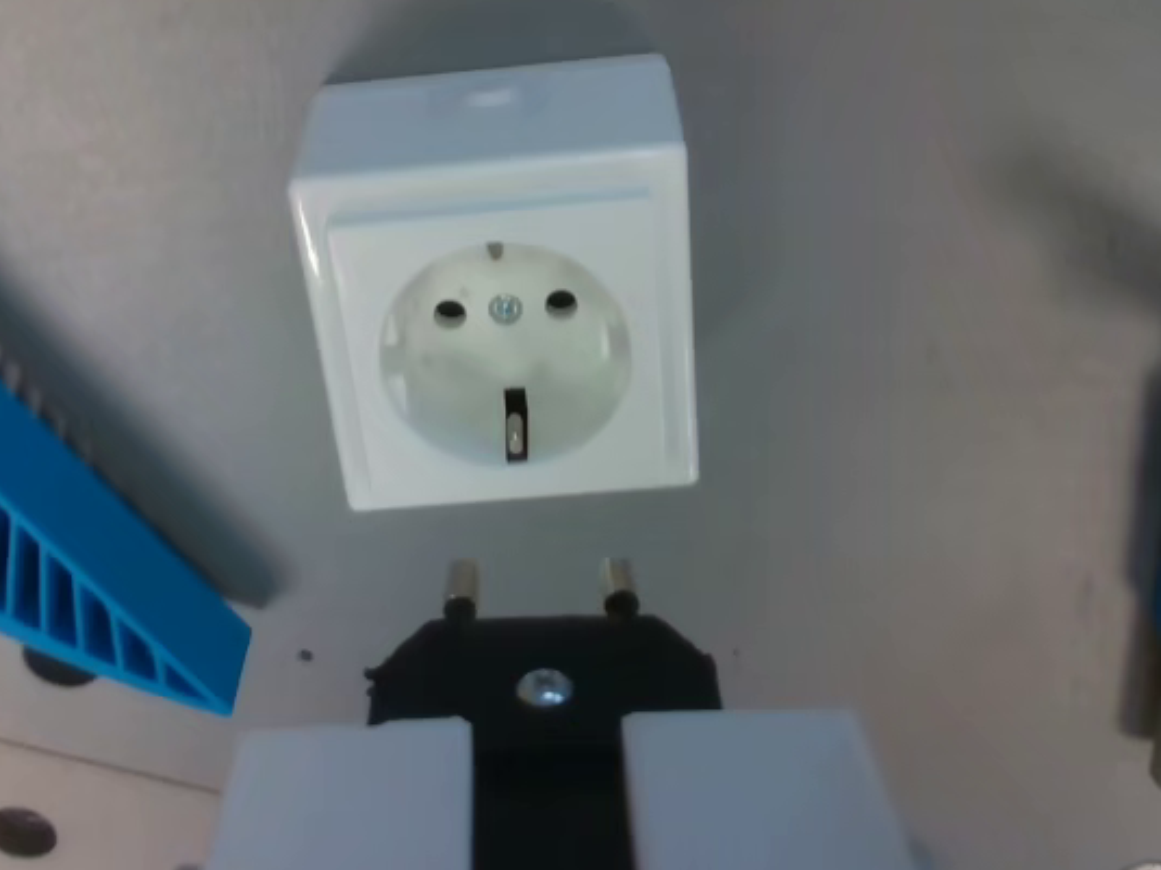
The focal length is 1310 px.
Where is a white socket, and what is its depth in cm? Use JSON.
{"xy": [493, 220], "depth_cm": 18.8}
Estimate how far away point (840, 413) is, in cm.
26.7
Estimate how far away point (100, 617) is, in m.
0.258
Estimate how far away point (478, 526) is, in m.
0.279
